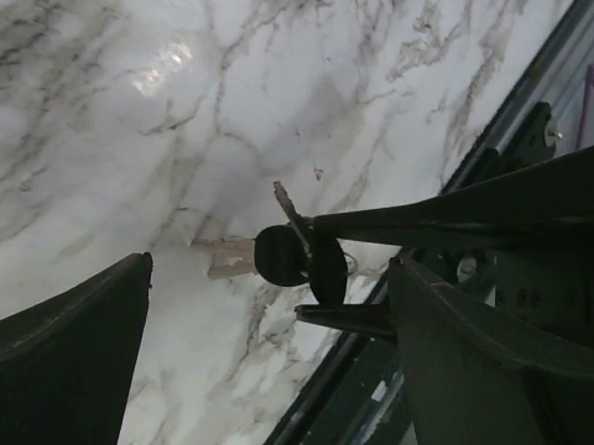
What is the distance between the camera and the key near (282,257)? Somewhere near 7.3 in.
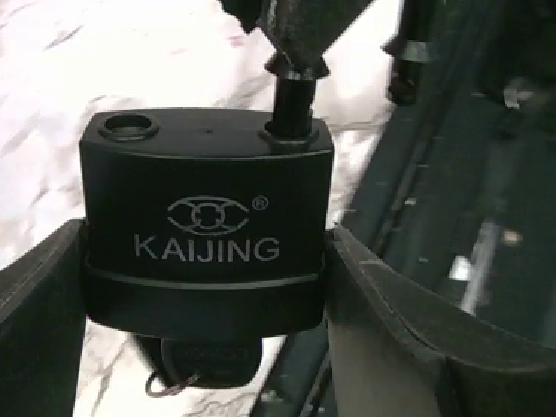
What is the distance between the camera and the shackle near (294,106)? Somewhere near 4.7 in.
